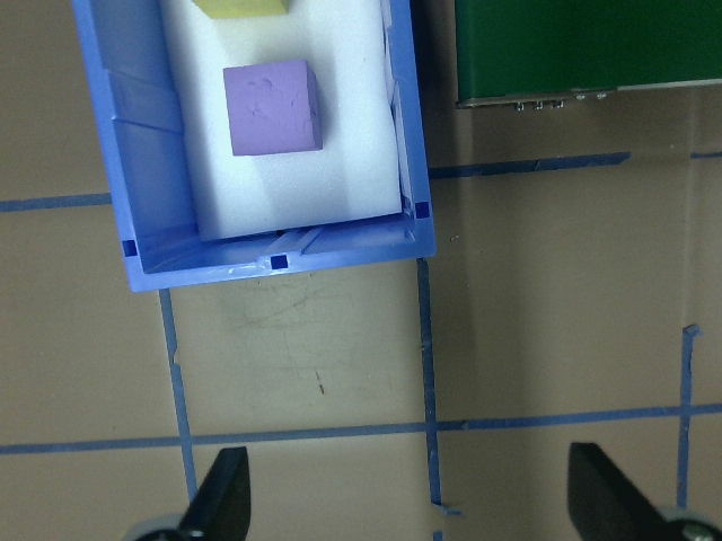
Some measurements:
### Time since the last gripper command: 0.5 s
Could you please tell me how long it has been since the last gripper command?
It has been 0.5 s since the last gripper command.

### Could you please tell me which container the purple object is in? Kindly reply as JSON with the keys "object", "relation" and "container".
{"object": "purple block", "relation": "in", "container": "blue bin"}

### How far from the purple block at (272,107) is point (24,322) (cm)?
34.2 centimeters

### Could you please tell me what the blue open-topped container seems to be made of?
Plastic

### Is point (235,255) less than 20 centimeters out from the lens? (yes/no)
No

### How far is point (351,351) from point (234,486) (cm)?
37.6 centimeters

### What's the range from the camera to the purple block at (272,107) (cm)?
37.5 centimeters

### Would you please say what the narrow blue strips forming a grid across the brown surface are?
Strips of blue tape

